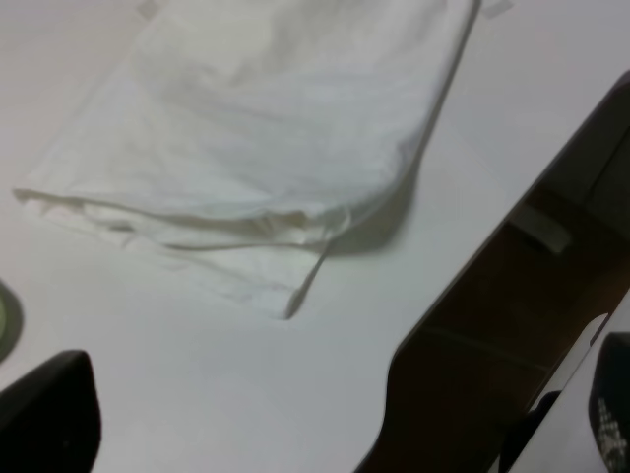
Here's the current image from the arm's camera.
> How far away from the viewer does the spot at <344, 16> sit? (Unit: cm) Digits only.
47.2
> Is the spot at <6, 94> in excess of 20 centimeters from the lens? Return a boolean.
true
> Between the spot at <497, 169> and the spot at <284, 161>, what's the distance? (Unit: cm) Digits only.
14.8
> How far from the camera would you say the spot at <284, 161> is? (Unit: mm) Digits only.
409
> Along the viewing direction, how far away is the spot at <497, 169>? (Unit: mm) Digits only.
418
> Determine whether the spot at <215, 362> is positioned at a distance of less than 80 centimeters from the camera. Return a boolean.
true
